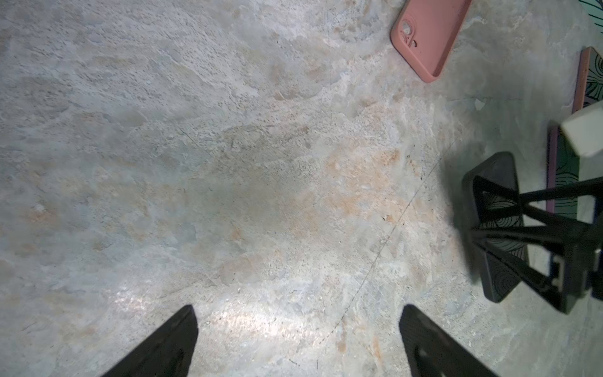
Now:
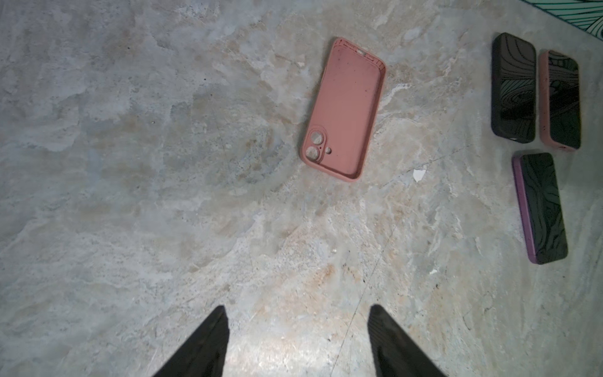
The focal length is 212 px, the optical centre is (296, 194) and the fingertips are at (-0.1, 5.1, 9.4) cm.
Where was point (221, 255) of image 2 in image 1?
[306, 96]
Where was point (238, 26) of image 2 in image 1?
out of view
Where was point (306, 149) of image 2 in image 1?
[397, 32]
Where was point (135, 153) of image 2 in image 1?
out of view
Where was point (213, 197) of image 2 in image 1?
[308, 36]
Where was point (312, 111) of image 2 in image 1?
[407, 2]
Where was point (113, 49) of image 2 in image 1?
out of view
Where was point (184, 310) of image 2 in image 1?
[263, 133]
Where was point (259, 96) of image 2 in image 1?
out of view
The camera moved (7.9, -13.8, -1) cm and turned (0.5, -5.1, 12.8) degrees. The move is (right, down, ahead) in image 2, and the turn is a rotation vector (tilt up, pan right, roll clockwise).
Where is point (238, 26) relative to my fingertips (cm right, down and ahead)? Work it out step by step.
Match in image 1: out of view, so can't triangulate
Estimated depth: about 22.8 cm
Right of the camera: about -6.3 cm
Down from the camera: about -16.9 cm
From the fingertips = (right, down, depth) - fingertips = (-6.3, -16.9, 22.8) - (-0.1, 5.1, 9.4) = (-6.2, -22.0, 13.4) cm
Would closing now pinch that exact spot? no
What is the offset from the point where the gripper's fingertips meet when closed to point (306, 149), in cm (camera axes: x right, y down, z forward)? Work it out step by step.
Match in image 1: (397, 32)
Lens distortion: small
Without the rotation = (397, 32) rotated by (-0.5, 5.1, -12.8) degrees = (380, 8)
Disparity in y = 8 - 149 = -141 px
Pixels from centre = 8 - 194 = -186 px
Depth = (focal length * move down - pixels from centre * move ahead) / disparity = (212 * (-13.8) - (-186) * (-1)) / (-141) = (-2925.6 - 186) / (-141) = -3111.6 / (-141) = 22.1 cm
Right of the camera: about 1.0 cm
Down from the camera: about -4.3 cm
From the fingertips = (right, down, depth) - fingertips = (1.0, -4.3, 22.1) - (-0.1, 5.1, 9.4) = (1.1, -9.4, 12.7) cm
Would closing now pinch that exact spot? no
